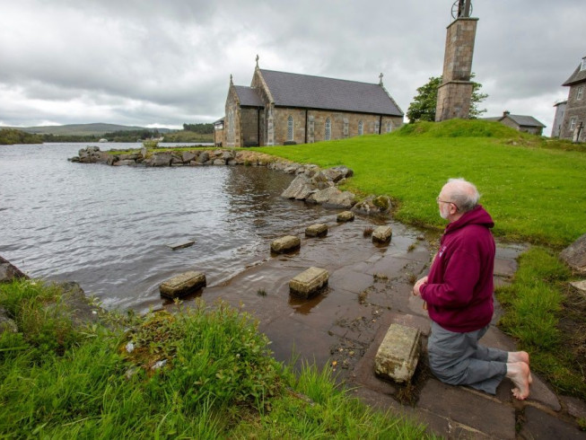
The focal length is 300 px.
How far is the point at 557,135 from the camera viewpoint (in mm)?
53473

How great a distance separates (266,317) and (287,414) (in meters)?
2.26

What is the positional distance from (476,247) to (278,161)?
25.7m

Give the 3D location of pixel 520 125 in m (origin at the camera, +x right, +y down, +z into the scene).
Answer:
(49.48, -20.66, 64.28)

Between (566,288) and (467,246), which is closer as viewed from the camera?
(467,246)

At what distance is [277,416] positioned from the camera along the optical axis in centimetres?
250

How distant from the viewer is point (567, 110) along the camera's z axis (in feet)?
141

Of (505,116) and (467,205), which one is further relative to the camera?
(505,116)

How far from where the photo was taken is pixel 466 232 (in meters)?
3.03

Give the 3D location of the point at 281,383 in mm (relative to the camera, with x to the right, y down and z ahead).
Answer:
(-115, 1617, 2921)

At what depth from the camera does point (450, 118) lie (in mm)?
28220

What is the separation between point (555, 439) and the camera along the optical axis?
8.71 feet

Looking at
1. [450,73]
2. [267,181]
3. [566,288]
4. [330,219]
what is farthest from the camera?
[450,73]

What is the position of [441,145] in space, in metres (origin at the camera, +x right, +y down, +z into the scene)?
(11.40, -5.74, 22.57)

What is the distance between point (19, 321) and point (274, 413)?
10.0 ft

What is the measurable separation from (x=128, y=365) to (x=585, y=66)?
6010cm

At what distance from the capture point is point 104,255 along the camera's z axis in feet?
26.6

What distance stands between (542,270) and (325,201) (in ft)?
28.8

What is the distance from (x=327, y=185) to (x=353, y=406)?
13482mm

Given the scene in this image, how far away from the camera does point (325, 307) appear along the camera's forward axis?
5.02 m

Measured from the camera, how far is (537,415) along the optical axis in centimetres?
290

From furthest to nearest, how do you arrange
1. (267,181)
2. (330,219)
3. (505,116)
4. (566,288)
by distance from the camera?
(505,116)
(267,181)
(330,219)
(566,288)

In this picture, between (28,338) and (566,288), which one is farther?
(566,288)
